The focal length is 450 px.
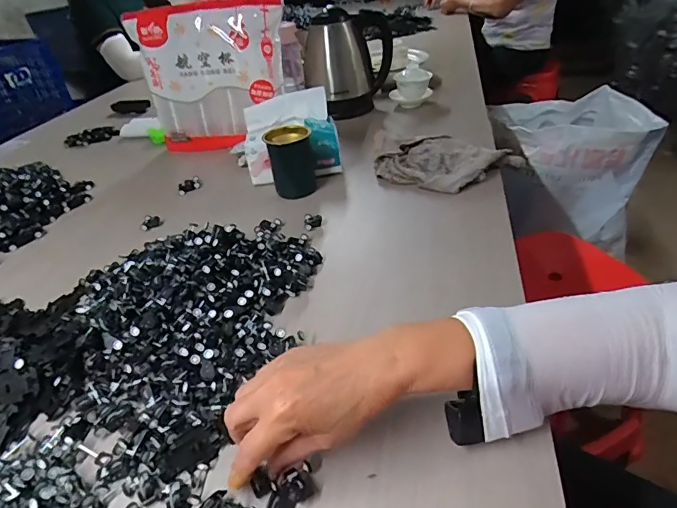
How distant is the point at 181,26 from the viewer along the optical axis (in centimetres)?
84.8

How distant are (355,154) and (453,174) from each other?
0.819ft

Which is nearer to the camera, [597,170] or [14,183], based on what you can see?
[14,183]

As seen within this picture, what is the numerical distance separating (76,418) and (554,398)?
1.358ft

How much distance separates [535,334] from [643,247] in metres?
1.490

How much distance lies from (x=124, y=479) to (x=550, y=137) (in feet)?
3.358

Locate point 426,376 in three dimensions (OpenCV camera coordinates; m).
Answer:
(0.063, 0.087, 0.325)

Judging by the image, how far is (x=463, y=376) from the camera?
1.070ft

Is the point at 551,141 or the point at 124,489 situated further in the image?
the point at 551,141

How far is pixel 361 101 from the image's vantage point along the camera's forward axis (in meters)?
1.008

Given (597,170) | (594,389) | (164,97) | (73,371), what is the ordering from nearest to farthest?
(594,389) → (73,371) → (164,97) → (597,170)

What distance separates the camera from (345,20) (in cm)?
96.4

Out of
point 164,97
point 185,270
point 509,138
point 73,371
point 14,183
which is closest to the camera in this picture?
point 73,371

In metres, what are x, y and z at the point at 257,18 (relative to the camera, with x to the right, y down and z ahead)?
(-0.153, -0.445, 0.846)

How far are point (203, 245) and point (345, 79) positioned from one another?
676mm

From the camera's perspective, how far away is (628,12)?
2188 millimetres

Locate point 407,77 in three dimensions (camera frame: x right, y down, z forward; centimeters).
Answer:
(15.7, -40.3, 102.1)

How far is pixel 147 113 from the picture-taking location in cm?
125.0

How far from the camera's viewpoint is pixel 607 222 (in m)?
1.082

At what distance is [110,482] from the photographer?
0.371 meters

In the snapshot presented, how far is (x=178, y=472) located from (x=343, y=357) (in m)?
0.169

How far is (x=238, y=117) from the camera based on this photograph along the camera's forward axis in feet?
3.092

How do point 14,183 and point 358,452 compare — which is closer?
point 358,452
